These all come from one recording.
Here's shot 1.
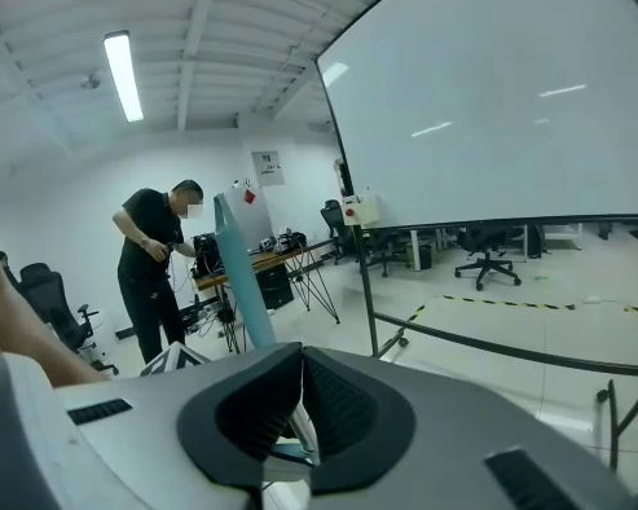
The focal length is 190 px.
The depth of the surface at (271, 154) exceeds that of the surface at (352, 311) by 3.5 ft.
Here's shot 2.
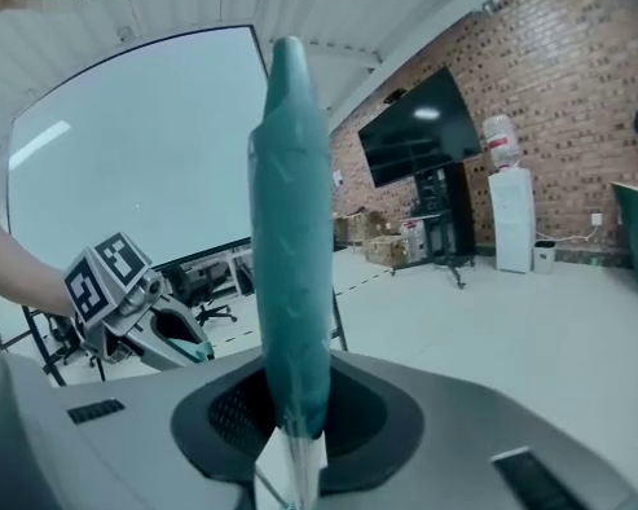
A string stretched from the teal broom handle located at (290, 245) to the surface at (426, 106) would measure 6.2 ft.
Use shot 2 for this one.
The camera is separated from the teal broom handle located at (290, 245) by 0.2 ft.
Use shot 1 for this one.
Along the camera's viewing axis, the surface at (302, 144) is 10.8 ft out.
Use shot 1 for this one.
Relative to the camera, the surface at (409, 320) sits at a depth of 4.7 ft.
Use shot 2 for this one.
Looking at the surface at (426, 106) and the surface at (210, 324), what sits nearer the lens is the surface at (426, 106).
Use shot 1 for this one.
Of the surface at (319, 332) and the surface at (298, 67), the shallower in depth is the surface at (319, 332).
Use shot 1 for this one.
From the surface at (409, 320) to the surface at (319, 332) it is 2.4 ft.
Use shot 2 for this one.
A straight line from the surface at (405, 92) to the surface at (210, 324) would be 10.1 ft long.
